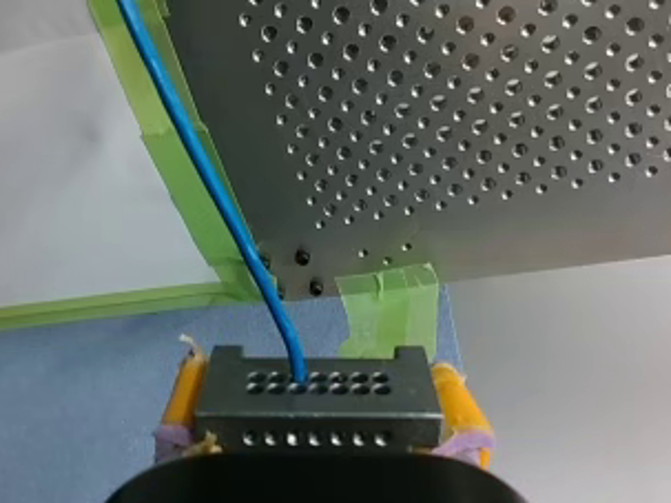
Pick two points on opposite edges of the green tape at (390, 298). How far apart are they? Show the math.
Physical span: about 6.9 cm
Edge pixels: (346, 311), (437, 311)
Span in the image = 437 - 346 = 91 px
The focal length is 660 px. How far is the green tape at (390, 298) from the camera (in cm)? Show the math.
Distance from the camera = focal length * physical span / span in the image = 660 * 6.9 / 91 = 50.0 cm
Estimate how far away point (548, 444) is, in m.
0.713
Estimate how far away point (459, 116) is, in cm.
38.2
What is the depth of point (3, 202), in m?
0.483
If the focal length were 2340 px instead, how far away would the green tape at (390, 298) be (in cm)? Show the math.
Distance from the camera = focal length * physical span / span in the image = 2340 * 6.9 / 91 = 177.4 cm
